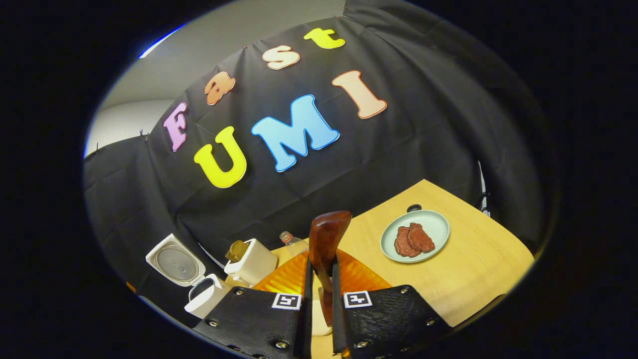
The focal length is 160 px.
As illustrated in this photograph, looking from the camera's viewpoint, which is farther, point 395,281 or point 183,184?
point 183,184

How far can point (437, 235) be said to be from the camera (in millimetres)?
329

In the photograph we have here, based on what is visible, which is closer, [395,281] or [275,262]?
[395,281]

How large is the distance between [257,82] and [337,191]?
79.9cm

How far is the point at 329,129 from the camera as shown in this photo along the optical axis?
0.71 m

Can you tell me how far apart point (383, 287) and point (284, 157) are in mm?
747

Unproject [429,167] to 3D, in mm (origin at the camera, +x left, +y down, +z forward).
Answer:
(-563, -83, 680)

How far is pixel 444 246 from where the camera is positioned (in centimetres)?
29.3

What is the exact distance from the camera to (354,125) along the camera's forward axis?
693 millimetres

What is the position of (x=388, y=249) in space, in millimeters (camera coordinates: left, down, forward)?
(-199, 221, 396)

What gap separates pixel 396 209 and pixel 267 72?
997mm

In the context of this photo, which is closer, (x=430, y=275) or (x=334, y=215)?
(x=334, y=215)

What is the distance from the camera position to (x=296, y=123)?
712 mm

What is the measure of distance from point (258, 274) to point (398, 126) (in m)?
0.95

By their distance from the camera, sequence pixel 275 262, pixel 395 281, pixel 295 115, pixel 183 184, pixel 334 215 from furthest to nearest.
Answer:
pixel 183 184 → pixel 295 115 → pixel 275 262 → pixel 395 281 → pixel 334 215

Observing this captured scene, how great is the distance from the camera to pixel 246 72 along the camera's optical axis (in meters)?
0.64

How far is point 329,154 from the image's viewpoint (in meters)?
0.74

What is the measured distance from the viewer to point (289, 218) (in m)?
0.84

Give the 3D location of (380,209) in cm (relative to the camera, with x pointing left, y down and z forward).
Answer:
(-25.9, 13.2, 64.0)

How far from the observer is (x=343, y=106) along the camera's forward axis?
675 mm

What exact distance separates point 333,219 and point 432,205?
0.54 metres

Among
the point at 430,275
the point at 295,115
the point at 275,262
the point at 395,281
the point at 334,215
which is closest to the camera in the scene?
the point at 334,215

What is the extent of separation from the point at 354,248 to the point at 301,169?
469 millimetres
